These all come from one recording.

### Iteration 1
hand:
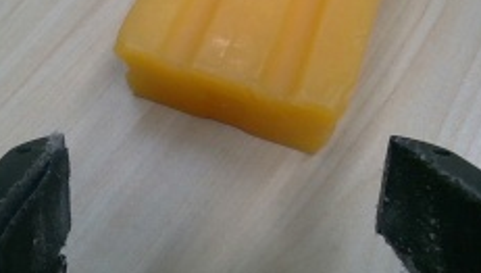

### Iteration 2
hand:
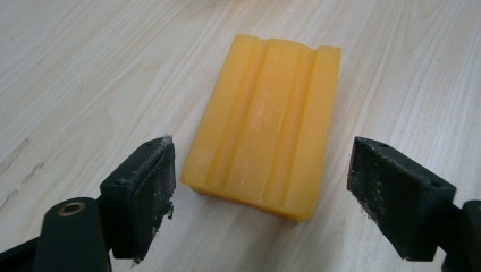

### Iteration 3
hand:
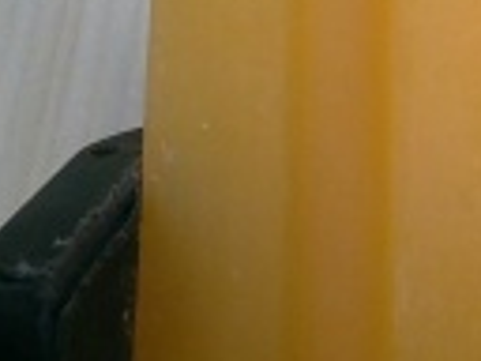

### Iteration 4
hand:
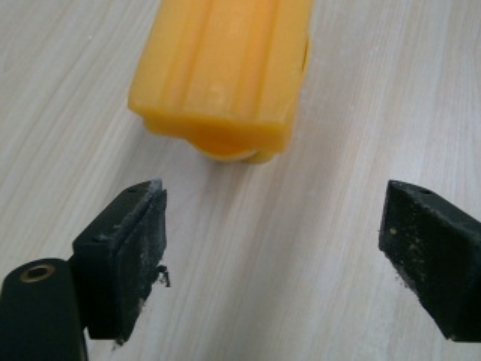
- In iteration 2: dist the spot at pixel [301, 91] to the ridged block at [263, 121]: 3.0 cm.
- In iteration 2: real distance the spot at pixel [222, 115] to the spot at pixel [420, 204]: 10.1 cm.
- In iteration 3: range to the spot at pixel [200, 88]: 7.9 cm.
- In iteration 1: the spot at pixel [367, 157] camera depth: 15.5 cm.
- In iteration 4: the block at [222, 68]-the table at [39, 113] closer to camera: The block.
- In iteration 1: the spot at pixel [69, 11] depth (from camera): 17.4 cm.
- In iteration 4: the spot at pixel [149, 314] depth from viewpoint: 19.0 cm.
